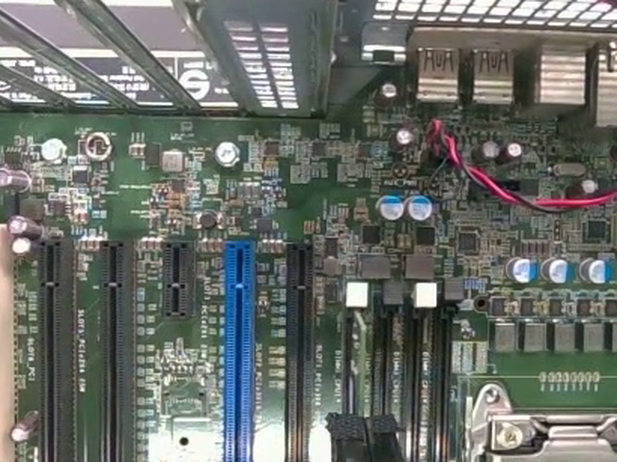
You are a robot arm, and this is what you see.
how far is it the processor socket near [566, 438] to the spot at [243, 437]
11.2 cm.
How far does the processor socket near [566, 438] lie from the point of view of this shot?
19.9 cm.
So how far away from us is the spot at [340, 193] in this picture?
20.6 cm.
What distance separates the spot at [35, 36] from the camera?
12.9 cm.
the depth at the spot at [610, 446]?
19.8 cm.
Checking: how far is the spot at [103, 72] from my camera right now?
15.8 cm.
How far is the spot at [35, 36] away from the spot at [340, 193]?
10.8 cm.
